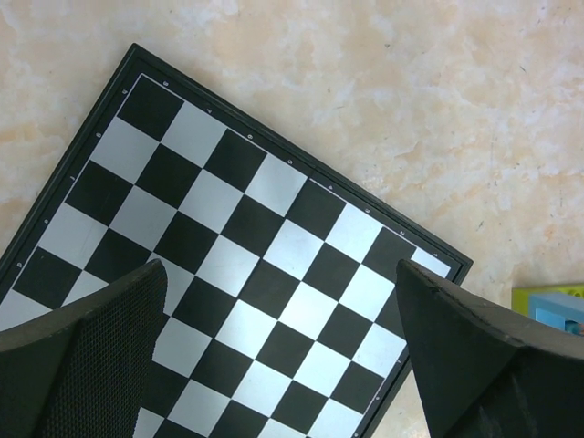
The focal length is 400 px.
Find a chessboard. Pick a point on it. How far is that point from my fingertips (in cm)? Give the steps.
Where the fingertips would meet: at (281, 270), depth ~ 14.9 cm
Chessboard: at (182, 187), depth ~ 28.9 cm
Ahead = object depth - fingertip depth = 28.9 - 14.9 = 14.0 cm
Right of the fingertips ~ -7.2 cm
Down from the fingertips ~ -4.2 cm
Distance = sqrt(ahead**2 + right**2 + down**2) = sqrt(14.0**2 + (-7.2)**2 + (-4.2)**2) = 16.3 cm
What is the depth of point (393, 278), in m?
0.32
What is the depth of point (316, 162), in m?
0.30
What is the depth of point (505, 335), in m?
0.08
